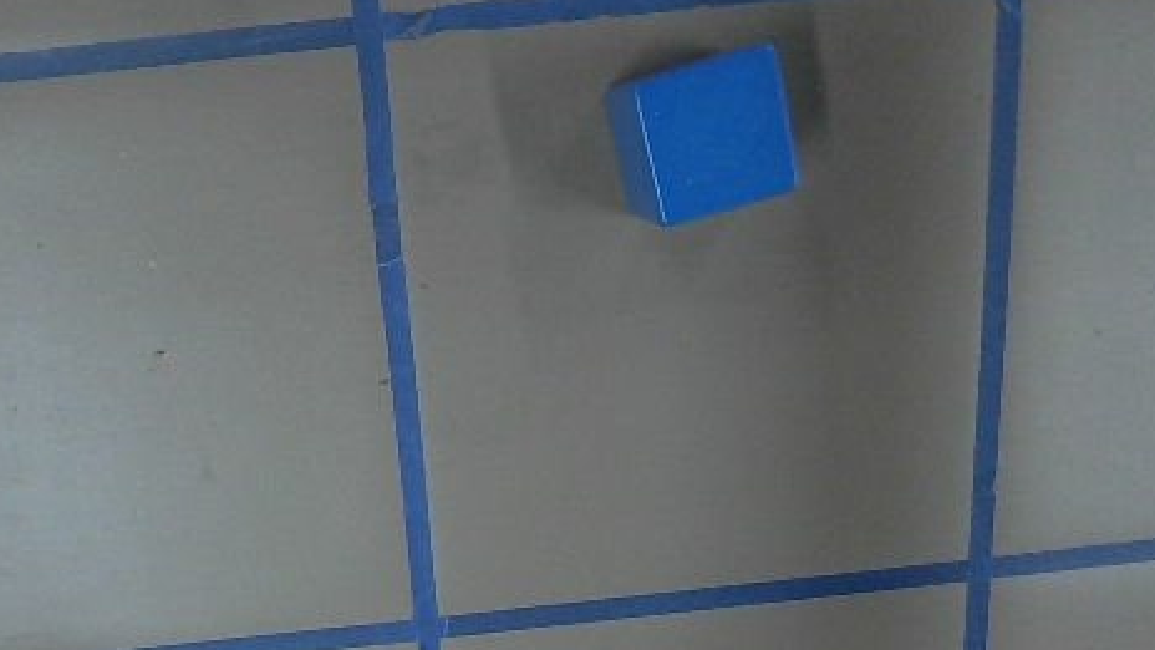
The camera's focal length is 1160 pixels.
Does the block surpass 10 centimeters in width? Return a boolean.
False
